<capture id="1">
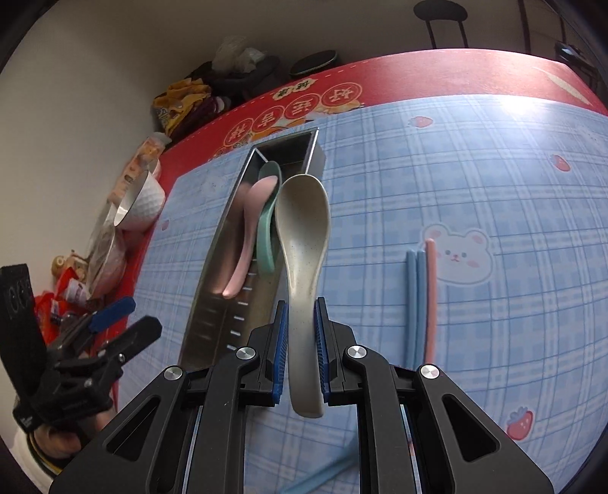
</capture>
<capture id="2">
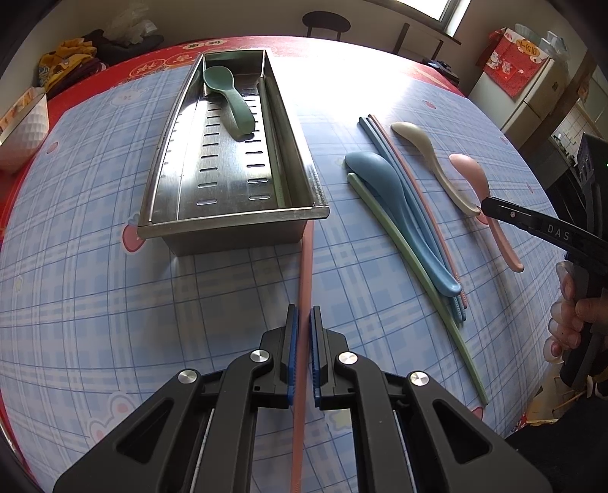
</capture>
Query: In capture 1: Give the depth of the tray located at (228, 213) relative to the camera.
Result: 24.3 centimetres
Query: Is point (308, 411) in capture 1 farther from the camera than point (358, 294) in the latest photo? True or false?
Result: False
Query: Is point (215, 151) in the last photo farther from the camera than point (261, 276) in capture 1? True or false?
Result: False
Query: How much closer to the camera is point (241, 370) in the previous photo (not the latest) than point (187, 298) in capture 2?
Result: 5.3 centimetres
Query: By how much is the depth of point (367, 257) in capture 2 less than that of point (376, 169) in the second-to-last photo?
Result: 6.8 centimetres
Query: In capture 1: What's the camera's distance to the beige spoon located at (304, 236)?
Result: 13.6 centimetres
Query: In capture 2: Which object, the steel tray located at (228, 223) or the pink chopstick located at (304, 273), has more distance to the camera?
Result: The pink chopstick
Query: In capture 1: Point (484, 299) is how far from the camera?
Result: 12.9 centimetres
